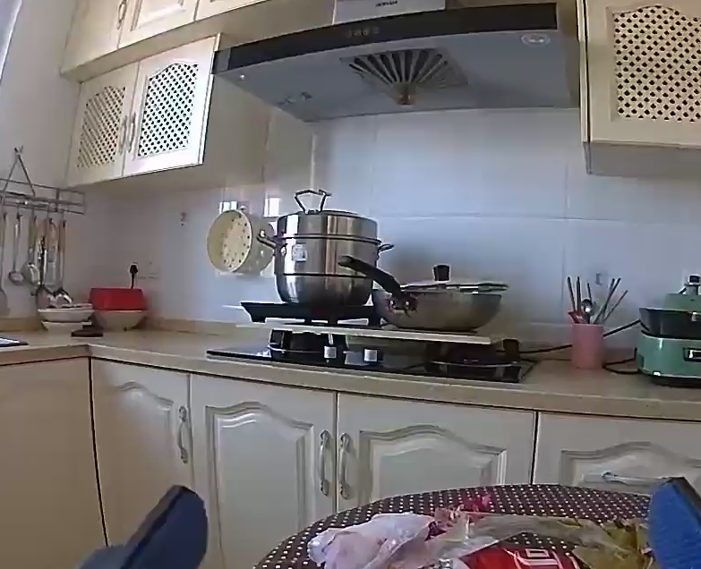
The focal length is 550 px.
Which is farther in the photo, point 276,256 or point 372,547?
point 276,256

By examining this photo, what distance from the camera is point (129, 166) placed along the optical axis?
180.9cm

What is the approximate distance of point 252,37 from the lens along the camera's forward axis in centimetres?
165.8

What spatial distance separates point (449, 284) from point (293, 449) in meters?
0.507

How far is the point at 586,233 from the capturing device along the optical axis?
1437 millimetres

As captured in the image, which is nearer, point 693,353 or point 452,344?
point 693,353

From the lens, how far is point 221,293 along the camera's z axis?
1.977 metres

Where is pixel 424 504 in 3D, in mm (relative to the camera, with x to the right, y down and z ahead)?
(84, 259, 615)

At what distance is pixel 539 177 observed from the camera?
4.940 ft

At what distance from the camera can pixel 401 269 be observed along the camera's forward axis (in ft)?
5.488

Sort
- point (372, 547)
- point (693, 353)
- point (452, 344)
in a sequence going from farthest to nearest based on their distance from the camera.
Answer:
point (452, 344)
point (693, 353)
point (372, 547)

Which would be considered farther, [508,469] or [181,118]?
[181,118]

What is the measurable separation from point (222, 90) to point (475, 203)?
2.916 ft

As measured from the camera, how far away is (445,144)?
5.367 ft

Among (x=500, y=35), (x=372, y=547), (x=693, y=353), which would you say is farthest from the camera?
(x=500, y=35)

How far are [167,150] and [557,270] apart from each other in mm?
1272

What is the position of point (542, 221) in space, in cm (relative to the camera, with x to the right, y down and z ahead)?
(53.9, -18.5, 149.4)

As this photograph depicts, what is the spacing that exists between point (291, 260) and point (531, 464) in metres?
0.808

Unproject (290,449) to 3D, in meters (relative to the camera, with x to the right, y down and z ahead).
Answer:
(-0.137, 0.357, 1.171)

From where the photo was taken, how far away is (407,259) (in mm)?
1665

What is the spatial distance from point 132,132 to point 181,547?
1963mm

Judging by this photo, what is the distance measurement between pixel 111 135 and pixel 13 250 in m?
0.553

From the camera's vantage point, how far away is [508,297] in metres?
1.523
